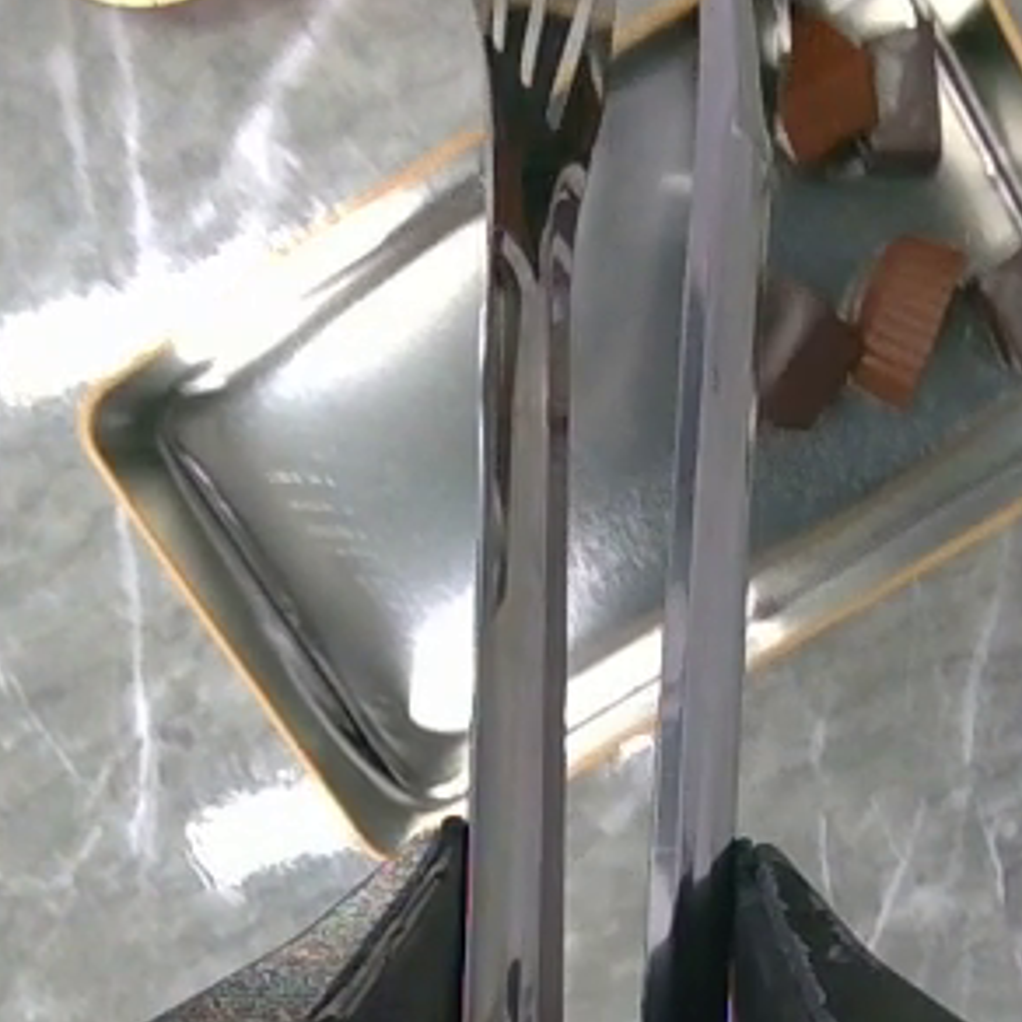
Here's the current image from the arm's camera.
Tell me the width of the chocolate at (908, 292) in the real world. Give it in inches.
Something like 0.7 inches.

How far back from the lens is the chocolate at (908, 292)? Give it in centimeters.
Depth: 28.5 centimeters.

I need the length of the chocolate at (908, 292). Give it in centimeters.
I'd guess 3.4 centimeters.

